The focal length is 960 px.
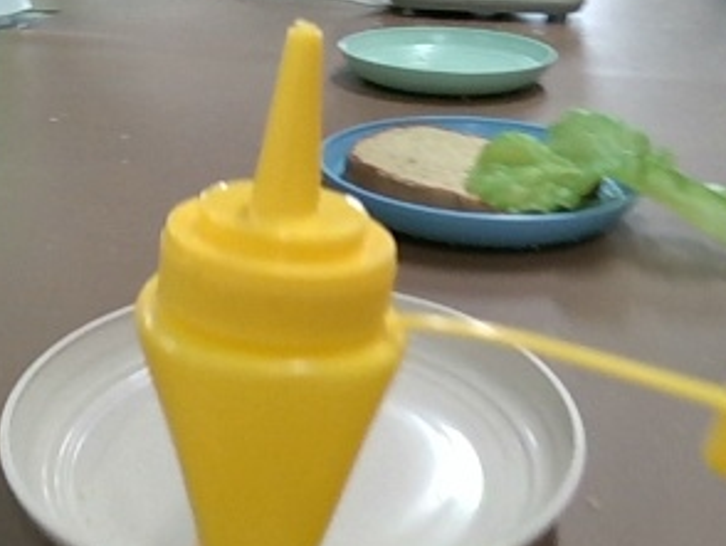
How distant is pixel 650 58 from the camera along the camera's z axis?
104.0 centimetres

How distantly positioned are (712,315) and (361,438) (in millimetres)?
365

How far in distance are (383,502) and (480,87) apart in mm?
586

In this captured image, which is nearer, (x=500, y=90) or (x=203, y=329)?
(x=203, y=329)

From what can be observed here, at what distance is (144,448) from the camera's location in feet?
1.095

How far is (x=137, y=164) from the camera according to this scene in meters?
0.644

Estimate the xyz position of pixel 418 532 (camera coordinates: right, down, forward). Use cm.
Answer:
(1.7, 8.2, 30.2)

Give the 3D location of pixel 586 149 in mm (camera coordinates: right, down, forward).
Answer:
(131, -72, 579)

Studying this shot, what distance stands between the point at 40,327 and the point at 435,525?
21.8cm

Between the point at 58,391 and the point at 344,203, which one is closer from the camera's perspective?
the point at 344,203

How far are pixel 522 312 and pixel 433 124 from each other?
245 millimetres

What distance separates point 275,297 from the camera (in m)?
0.137

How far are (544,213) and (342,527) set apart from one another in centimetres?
27.6

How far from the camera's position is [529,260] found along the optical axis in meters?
0.530

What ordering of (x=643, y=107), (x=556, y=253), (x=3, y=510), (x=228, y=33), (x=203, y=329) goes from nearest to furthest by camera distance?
1. (x=203, y=329)
2. (x=3, y=510)
3. (x=556, y=253)
4. (x=643, y=107)
5. (x=228, y=33)

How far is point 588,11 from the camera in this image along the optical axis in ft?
4.254

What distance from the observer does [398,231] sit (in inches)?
21.66

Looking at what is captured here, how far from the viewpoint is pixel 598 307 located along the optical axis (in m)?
0.481

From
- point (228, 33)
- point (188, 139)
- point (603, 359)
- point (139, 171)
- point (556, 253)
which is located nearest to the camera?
point (603, 359)

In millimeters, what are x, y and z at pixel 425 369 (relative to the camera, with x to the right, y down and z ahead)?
(25, 39, 389)

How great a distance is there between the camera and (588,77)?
94.4cm

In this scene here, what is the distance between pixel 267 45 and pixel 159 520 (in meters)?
0.793

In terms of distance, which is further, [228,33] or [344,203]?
[228,33]
